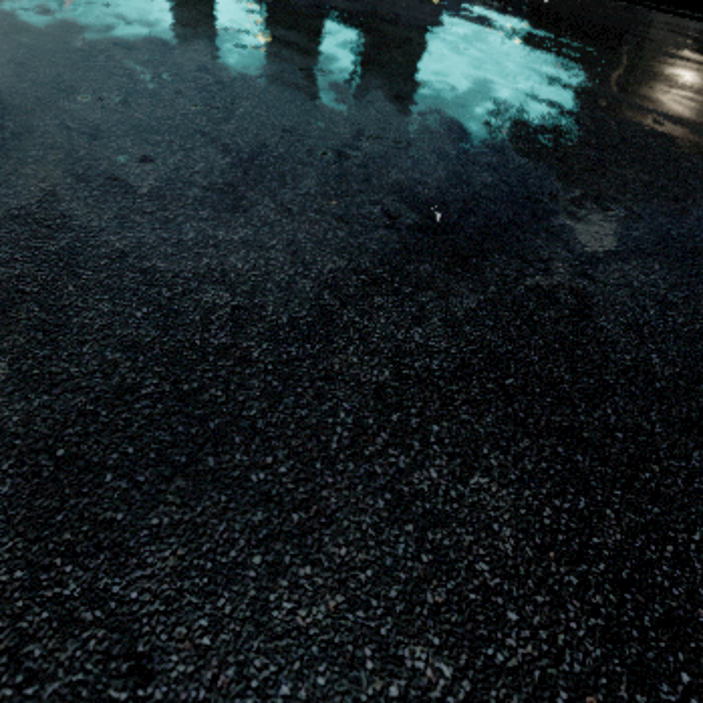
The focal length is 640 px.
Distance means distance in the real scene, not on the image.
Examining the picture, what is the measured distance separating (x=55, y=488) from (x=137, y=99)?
2.27m

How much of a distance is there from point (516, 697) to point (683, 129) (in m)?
3.61

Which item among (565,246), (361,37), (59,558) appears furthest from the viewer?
(361,37)

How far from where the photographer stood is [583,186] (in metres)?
2.59

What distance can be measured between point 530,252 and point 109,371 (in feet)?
4.31

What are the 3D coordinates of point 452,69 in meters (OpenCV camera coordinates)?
(0.69, -1.92, 4.21)

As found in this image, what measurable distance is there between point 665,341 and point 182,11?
4.65 m

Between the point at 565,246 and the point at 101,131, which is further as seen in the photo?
the point at 101,131

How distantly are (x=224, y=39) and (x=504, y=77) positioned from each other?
190 cm

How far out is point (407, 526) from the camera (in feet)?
3.61

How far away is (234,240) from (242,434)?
787mm

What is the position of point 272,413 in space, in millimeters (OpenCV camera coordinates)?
(-153, 117, 1276)

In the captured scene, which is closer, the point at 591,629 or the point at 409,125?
the point at 591,629

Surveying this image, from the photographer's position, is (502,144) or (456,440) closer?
(456,440)

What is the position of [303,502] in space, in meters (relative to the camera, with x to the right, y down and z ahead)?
(-0.08, 0.25, 1.11)

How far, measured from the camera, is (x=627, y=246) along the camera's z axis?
7.02 feet

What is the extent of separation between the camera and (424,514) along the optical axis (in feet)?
3.69

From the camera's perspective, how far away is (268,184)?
2204 mm

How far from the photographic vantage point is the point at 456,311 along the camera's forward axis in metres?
1.67

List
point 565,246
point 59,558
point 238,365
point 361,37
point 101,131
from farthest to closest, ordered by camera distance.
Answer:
point 361,37
point 101,131
point 565,246
point 238,365
point 59,558

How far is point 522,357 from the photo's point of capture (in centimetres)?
154

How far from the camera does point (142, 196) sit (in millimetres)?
2000

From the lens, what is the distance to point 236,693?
2.82 feet
